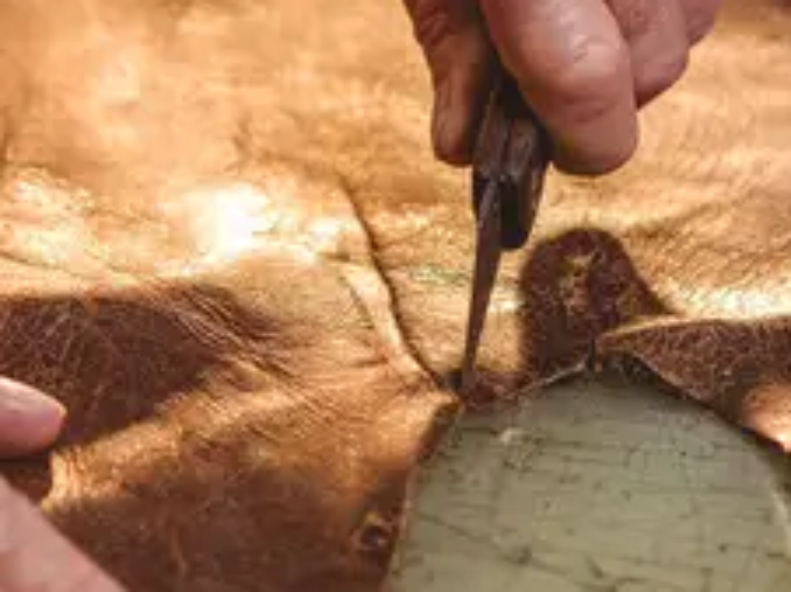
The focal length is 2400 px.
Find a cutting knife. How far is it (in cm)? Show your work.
Position in the image: (502, 197)
Edges: (467, 390), (512, 78)
Apparent span = √((512 − 467)² + (390 − 78)²) = 315 px
Actual span ≈ 6.7 cm
Depth = focal length × actual span / apparent span = 2400 × 6.7 / 315 = 51.0 cm
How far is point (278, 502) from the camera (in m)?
0.497
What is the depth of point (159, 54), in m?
0.617
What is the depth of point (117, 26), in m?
0.624
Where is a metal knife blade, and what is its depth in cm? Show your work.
Position in the image: (481, 278)
Edges: (467, 390), (495, 183)
Apparent span = √((495 − 467)² + (390 − 183)²) = 209 px
Actual span ≈ 4.4 cm
Depth = focal length × actual span / apparent span = 2400 × 4.4 / 209 = 50.5 cm
